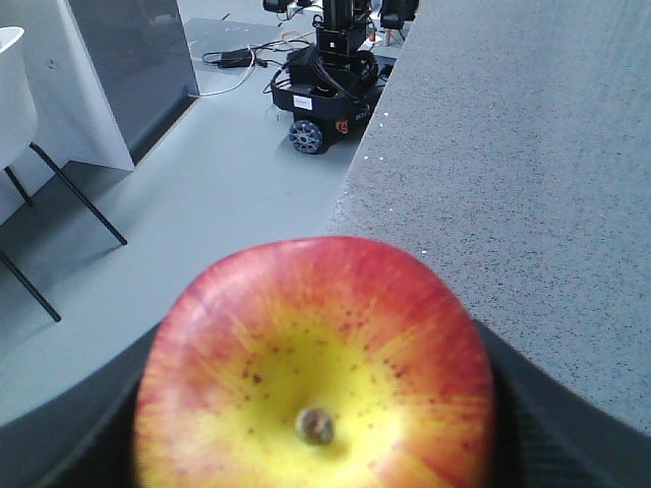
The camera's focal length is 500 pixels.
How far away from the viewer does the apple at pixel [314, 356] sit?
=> Roughly 0.09 metres.
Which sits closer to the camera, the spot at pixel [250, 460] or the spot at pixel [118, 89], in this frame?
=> It's the spot at pixel [250, 460].
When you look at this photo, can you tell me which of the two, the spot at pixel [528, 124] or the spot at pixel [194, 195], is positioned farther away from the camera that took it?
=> The spot at pixel [194, 195] is the farther one.
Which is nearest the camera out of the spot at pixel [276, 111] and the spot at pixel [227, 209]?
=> Going with the spot at pixel [227, 209].
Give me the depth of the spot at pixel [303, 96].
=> Around 2.04 metres.
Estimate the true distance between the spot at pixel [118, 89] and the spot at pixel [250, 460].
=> Best guess: 2.17 metres.
